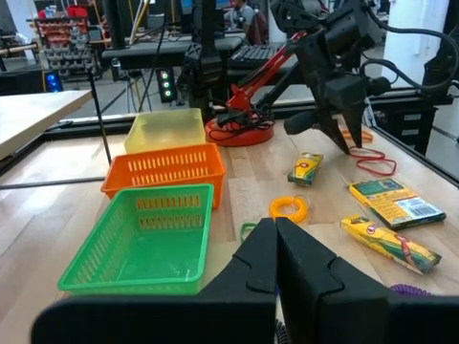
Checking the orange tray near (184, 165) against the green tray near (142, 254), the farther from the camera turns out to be the orange tray.
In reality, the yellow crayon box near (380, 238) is 0.025 m wide.
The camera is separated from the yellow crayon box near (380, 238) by 0.315 m.
